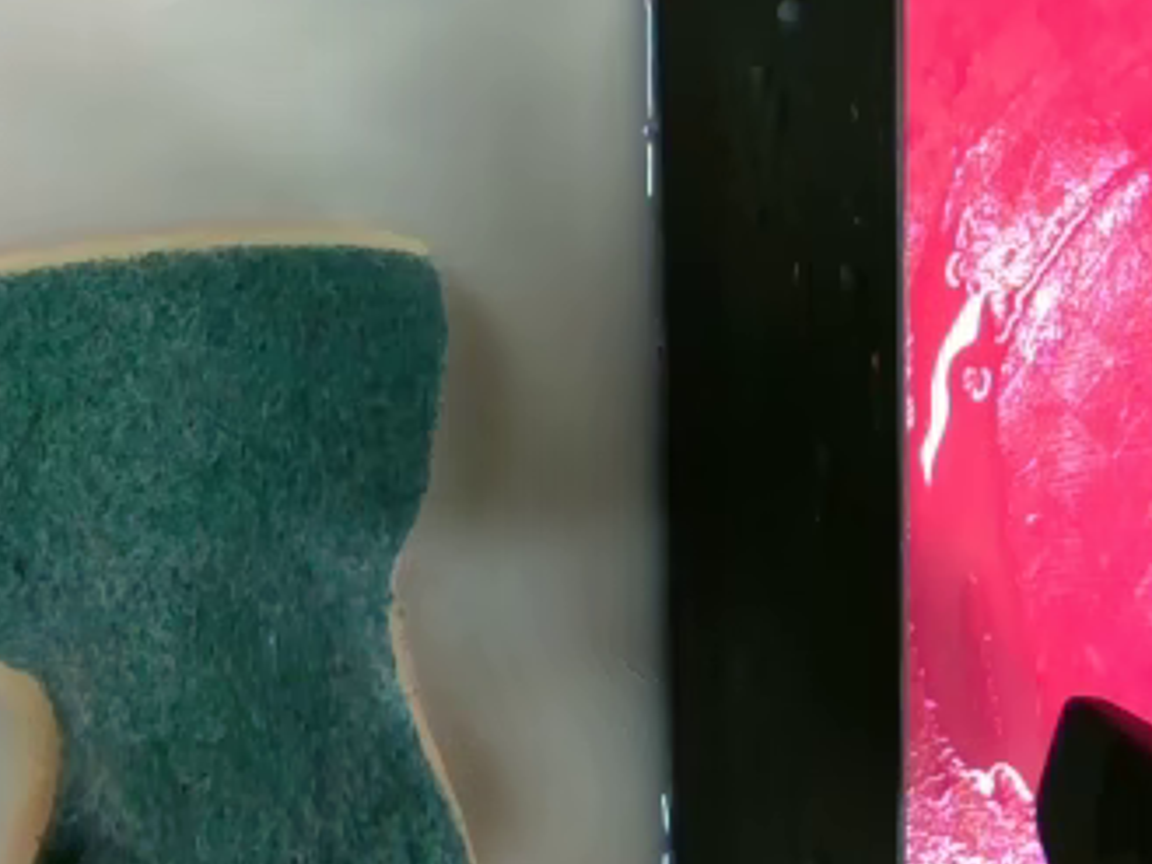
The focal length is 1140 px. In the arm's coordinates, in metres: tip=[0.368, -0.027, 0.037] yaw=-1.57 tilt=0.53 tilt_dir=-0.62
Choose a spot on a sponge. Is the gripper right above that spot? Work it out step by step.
Sponge: at (197, 571)
Spot straight below the gripper: (346, 625)
Offset right in the image ≈ -0.020 m
Offset up in the image ≈ 0.012 m
Image right, in the arm's axes = (cos(yaw), sin(yaw)) = (cos(-1.57), sin(-1.57)) = (0.001, -1.000)
Image up, in the arm's axes = (-sin(yaw), cos(yaw)) = (1.000, 0.001)
Move = offset right × image right + offset up × image up = -0.020 × (0.001, -1.000) + 0.012 × (1.000, 0.001) = (0.012, 0.020) m
New position = tip + move = (0.368, -0.027) + (0.012, 0.020) = (0.380, -0.007) m
Distance to move = √(0.012² + 0.020²) = 0.023 m
Lined up (within 0.02 m)? 0.023 ≥ 0.02, so no
